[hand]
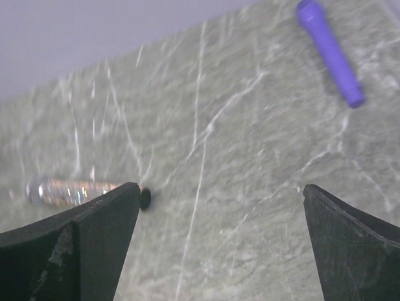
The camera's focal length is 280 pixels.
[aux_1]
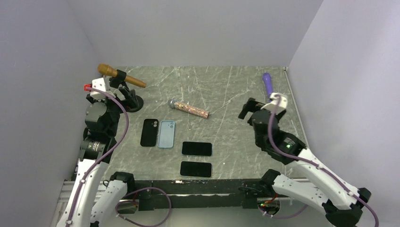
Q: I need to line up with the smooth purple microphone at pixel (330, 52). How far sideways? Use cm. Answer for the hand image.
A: Probably 16.9cm to the right.
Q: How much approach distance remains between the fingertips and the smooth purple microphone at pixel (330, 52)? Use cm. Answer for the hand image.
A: 34.7cm forward.
